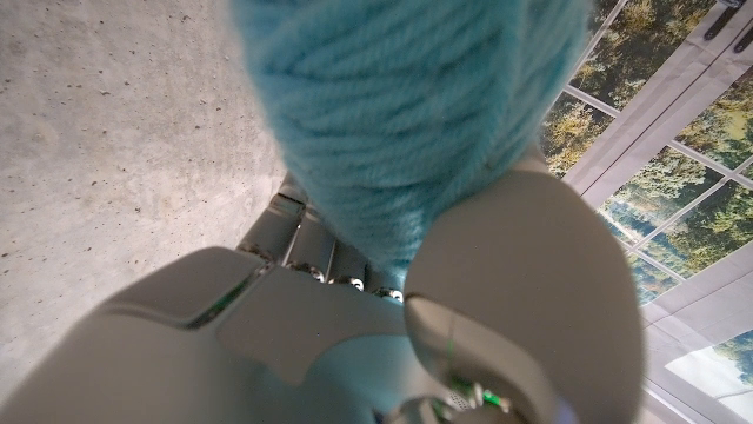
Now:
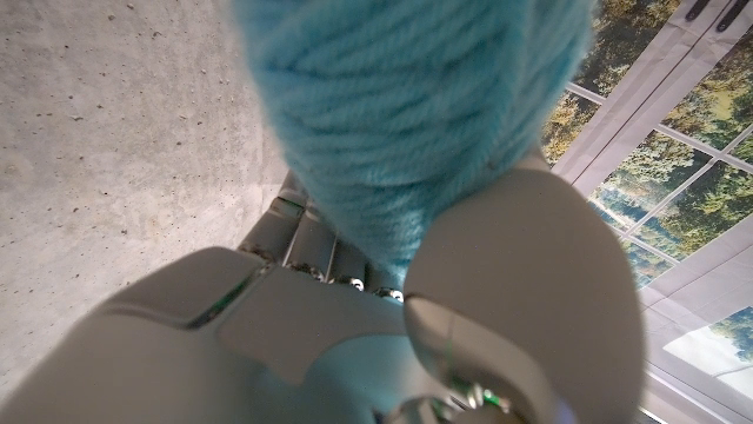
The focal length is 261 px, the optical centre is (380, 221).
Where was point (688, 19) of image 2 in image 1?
[706, 38]
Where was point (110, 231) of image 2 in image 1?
[124, 207]
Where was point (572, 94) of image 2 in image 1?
[587, 106]
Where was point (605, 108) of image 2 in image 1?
[619, 122]
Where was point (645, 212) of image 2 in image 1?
[653, 227]
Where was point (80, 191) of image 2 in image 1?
[100, 165]
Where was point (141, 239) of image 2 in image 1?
[153, 219]
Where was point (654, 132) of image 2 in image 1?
[667, 148]
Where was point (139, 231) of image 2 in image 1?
[151, 210]
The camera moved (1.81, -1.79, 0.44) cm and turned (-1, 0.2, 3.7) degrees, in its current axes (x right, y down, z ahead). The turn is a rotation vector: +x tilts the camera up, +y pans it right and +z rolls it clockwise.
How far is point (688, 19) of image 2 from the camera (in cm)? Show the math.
Same point in image 1: (706, 38)
Lens distortion: small, but non-square pixels can throw off triangulation
Depth by eye: about 42.8 cm
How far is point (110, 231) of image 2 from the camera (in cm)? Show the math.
Same point in image 1: (124, 207)
Lens distortion: small
With the camera's turn undone = (124, 207) rotated by (1, -0.2, -3.7) degrees = (122, 219)
Parallax in x = 122 - 110 = 12 px
Pixels from centre = 122 - 380 = -258 px
Depth = (focal length * move right - pixels from centre * move ahead) / parallax = (261 * 1.81 - (-258) * 0.44) / 12 = (472.41 - (-113.52)) / 12 = 585.93 / 12 = 48.8 cm
